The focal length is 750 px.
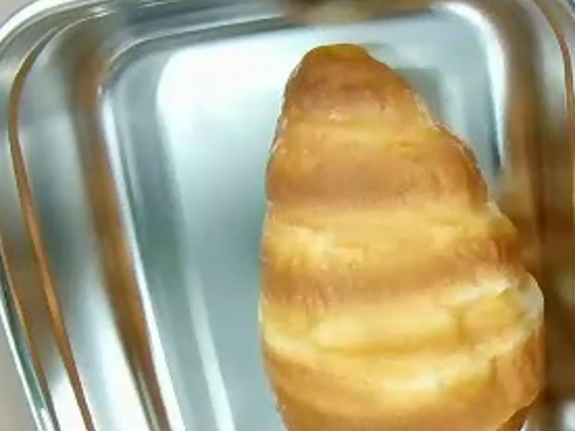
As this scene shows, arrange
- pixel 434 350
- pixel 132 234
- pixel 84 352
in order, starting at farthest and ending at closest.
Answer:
pixel 132 234, pixel 84 352, pixel 434 350

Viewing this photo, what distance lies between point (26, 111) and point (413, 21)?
0.09m

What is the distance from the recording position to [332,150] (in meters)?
0.16

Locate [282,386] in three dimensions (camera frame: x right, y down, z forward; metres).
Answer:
(-0.002, 0.038, 0.167)

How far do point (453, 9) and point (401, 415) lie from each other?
9.6 centimetres

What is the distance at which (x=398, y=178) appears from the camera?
0.504 ft

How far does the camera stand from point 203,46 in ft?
0.61

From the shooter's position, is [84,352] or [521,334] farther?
[84,352]

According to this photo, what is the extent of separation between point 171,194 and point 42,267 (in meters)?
0.05

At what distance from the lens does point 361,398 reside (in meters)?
0.16

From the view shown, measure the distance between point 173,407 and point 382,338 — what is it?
0.09 metres

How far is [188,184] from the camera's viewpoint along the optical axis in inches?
7.86

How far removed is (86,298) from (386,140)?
0.08 m

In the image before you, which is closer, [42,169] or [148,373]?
[42,169]

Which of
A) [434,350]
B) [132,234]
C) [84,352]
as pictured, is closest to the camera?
[434,350]

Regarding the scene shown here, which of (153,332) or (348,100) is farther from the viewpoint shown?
(153,332)

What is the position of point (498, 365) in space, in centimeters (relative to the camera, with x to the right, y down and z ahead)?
(4.5, 3.2, 15.5)

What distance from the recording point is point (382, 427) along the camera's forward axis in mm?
158

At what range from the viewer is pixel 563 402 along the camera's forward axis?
183 millimetres

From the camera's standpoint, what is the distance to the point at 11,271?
0.15m

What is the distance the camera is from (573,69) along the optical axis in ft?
0.45

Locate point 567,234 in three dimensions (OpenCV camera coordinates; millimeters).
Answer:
(64, 4, 165)

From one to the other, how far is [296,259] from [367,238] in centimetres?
1.6
